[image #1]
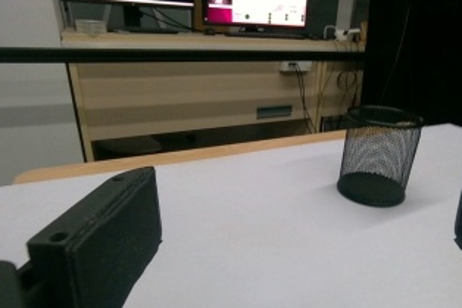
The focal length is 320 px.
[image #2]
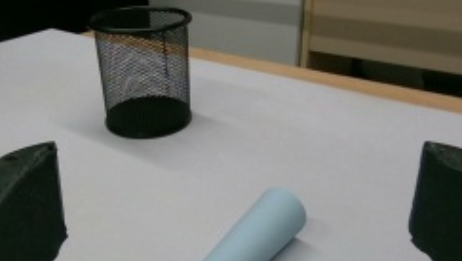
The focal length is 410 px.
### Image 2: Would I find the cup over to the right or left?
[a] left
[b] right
a

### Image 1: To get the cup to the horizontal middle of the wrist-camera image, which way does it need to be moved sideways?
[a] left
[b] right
a

